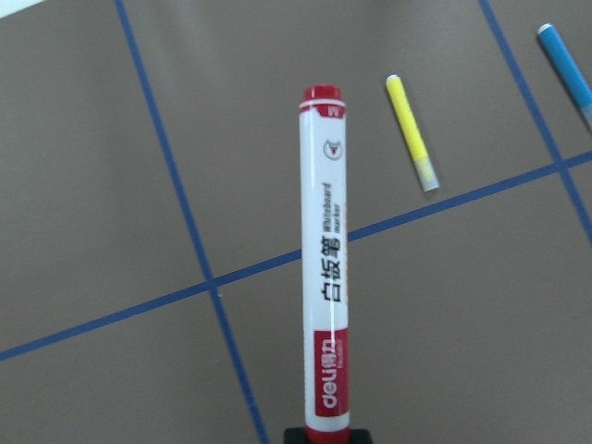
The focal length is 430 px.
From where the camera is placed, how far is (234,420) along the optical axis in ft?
1.567

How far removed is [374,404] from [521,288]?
0.199m

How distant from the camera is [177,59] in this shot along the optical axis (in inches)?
20.37

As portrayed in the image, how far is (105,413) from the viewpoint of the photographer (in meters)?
0.495

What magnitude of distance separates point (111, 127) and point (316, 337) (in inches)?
18.47

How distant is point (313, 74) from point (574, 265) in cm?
35.0

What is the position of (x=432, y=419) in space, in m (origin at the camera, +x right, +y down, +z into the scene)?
(0.144, 0.207, 0.453)

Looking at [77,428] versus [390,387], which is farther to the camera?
[77,428]

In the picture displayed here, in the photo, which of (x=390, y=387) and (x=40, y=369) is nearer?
(x=390, y=387)

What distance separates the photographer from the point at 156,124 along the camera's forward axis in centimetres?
51.4

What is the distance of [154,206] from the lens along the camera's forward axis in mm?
507

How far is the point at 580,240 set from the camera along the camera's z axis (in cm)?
44.9

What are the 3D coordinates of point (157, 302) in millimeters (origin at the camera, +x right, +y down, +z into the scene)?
(-160, 91, 496)

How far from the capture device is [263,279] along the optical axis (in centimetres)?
48.5

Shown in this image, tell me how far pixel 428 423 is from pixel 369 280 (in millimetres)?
161

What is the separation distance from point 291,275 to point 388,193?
0.460 feet

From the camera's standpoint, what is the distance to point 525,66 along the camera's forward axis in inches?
18.48

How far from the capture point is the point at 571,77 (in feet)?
1.505

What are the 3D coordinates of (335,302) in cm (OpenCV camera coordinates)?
(1.3, 2.6, 14.3)

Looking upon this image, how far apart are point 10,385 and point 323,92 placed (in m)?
0.562

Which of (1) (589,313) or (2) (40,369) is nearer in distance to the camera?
(1) (589,313)
